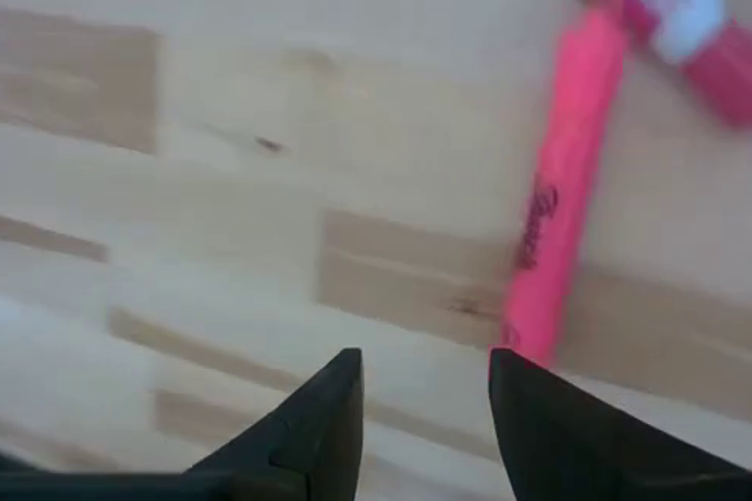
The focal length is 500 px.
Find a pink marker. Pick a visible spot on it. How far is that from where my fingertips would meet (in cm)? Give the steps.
Where the fingertips would meet: at (426, 363), depth ≈ 10.9 cm
Pink marker: at (594, 46), depth ≈ 12.8 cm
Ahead = object depth − fingertip depth = 12.8 − 10.9 = 1.9 cm
Right of the fingertips ≈ 4.6 cm
Down from the fingertips ≈ -7.9 cm
Straight-line distance = √(ahead² + right² + down²) = √(1.9² + 4.6² + (-7.9)²) = 9.3 cm
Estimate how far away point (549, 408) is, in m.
0.076
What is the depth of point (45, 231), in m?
0.224
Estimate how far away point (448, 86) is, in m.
0.152
